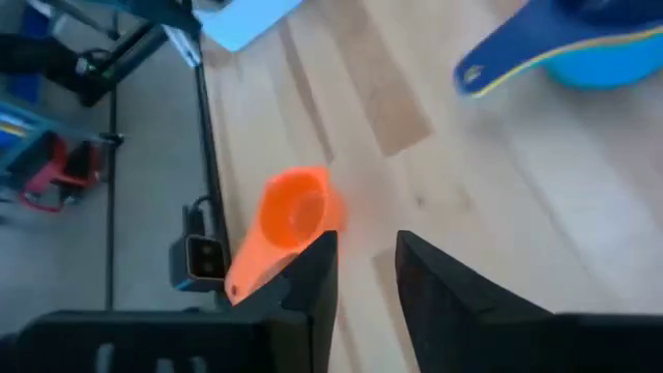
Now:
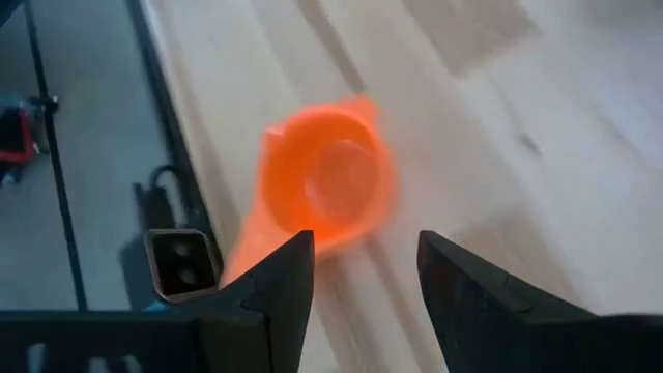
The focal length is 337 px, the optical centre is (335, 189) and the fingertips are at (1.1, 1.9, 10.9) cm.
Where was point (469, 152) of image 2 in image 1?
[388, 204]
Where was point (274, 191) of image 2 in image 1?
[267, 217]
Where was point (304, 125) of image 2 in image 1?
[290, 179]
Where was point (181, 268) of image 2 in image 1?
[204, 262]
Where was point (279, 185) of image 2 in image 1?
[271, 215]
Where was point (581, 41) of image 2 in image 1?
[458, 142]
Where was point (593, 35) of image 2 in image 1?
[464, 139]
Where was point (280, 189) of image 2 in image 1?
[272, 217]
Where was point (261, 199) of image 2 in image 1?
[258, 221]
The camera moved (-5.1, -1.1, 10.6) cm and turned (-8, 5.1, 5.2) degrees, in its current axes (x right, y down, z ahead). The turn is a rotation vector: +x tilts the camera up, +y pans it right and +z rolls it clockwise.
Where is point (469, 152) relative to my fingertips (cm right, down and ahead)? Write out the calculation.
Same point in image 1: (388, 204)
Lens distortion: small
With the camera's turn undone = (388, 204) rotated by (8, -5.1, -5.2) degrees = (357, 153)
Shift in x = 357 − 469 = -112 px
Pixels from centre = 357 − 335 = 22 px
Depth = (focal length × move right − pixels from centre × move ahead) / shift = (337 × (-5.1) − 22 × 10.6) / (-112) = (-1718.7 − 233.2) / (-112) = -1951.9 / (-112) = 17.4 cm
Right of the camera = (x − centre x) × depth / focal length = (469 − 335) × 17.4 / 337 = 6.9 cm
Down from the camera = (y − centre y) × depth / focal length = (152 − 189) × 17.4 / 337 = -1.9 cm
From the fingertips = (right, down, depth) − fingertips = (6.9, -1.9, 17.4) − (1.1, 1.9, 10.9) = (5.8, -3.8, 6.5) cm
Would closing now pinch that exact spot? no
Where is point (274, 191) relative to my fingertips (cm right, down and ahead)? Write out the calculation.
Same point in image 1: (267, 217)
Lens distortion: small
With the camera's turn undone = (267, 217) rotated by (8, -5.1, -5.2) degrees = (236, 178)
Shift in x = 236 − 274 = -38 px
Pixels from centre = 236 − 335 = -99 px
Depth = (focal length × move right − pixels from centre × move ahead) / shift = (337 × (-5.1) − (-99) × 10.6) / (-38) = (-1718.7 − (-1049.4)) / (-38) = -669.3 / (-38) = 17.6 cm
Right of the camera = (x − centre x) × depth / focal length = (274 − 335) × 17.6 / 337 = -3.2 cm
Down from the camera = (y − centre y) × depth / focal length = (191 − 189) × 17.6 / 337 = 0.1 cm
From the fingertips = (right, down, depth) − fingertips = (-3.2, 0.1, 17.6) − (1.1, 1.9, 10.9) = (-4.3, -1.8, 6.7) cm
Would closing now pinch that exact spot? no
